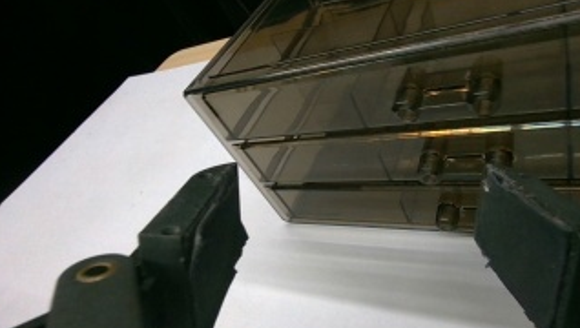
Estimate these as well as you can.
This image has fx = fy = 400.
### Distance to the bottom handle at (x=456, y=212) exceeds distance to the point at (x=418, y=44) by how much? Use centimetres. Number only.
4.9

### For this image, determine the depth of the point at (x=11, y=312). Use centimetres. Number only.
32.5

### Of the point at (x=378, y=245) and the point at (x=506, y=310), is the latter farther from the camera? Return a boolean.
false

